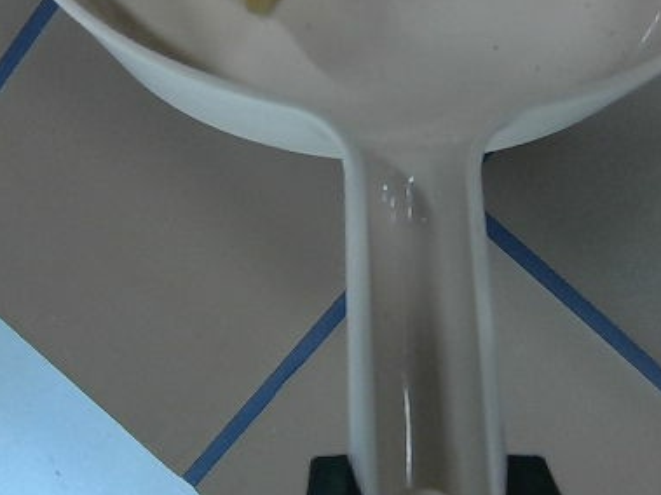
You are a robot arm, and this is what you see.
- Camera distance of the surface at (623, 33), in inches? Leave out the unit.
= 9.1
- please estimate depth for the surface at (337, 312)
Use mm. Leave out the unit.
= 473
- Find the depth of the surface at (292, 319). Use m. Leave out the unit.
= 0.479
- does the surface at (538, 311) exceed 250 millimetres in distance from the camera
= yep
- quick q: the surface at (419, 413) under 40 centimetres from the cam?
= yep
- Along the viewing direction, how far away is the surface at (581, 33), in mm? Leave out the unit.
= 234
